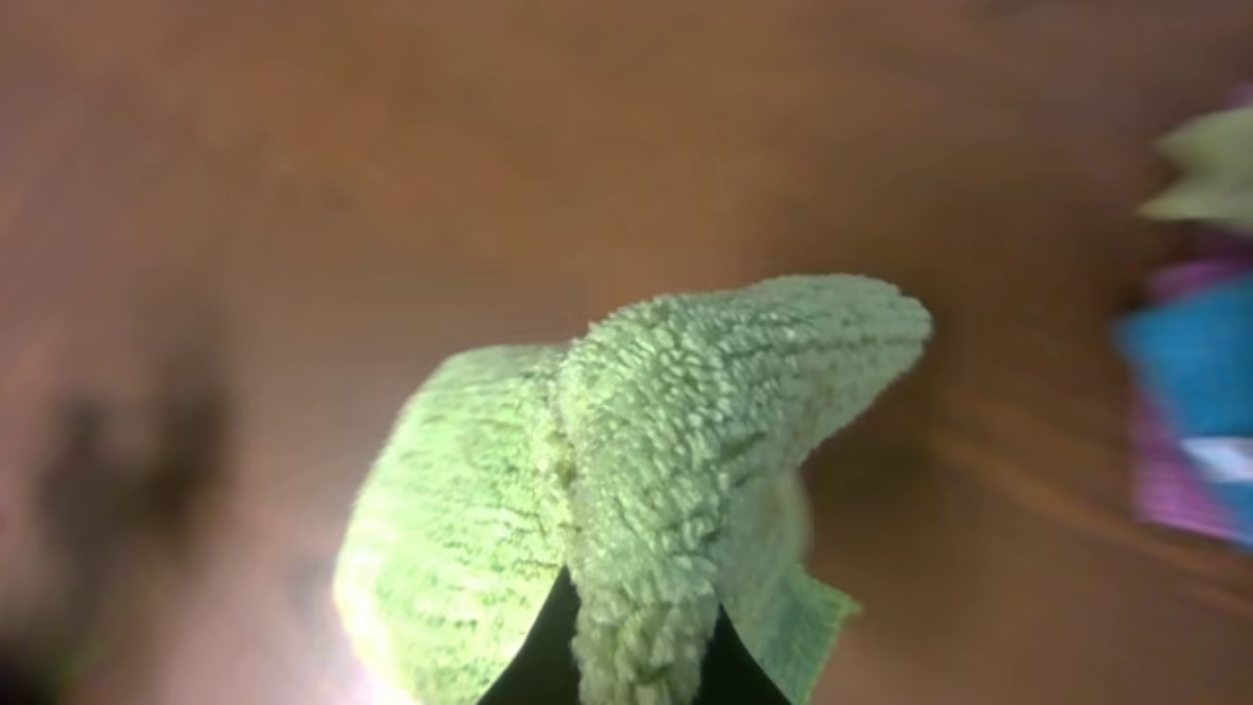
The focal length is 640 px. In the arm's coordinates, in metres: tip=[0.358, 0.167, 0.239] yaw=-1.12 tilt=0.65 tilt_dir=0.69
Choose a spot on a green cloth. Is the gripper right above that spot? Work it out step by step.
Green cloth: pixel (1206, 145)
Spot straight below the gripper: (706, 510)
Offset right in the image ≈ 0.248 m
Offset up in the image ≈ 0.178 m
Image right, in the arm's axes = (cos(yaw), sin(yaw)) = (cos(-1.12), sin(-1.12)) = (0.436, -0.900)
Image up, in the arm's axes = (-sin(yaw), cos(yaw)) = (0.900, 0.436)
Move = offset right × image right + offset up × image up = 0.248 × (0.436, -0.900) + 0.178 × (0.900, 0.436) = (0.268, -0.146) m
Goal = tip + move = (0.358, 0.167) + (0.268, -0.146) = (0.626, 0.021) m
Length of the move = √(0.268² + (-0.146)²) = 0.305 m
Lined up (within 0.02 m)? 0.305 ≥ 0.02, so no
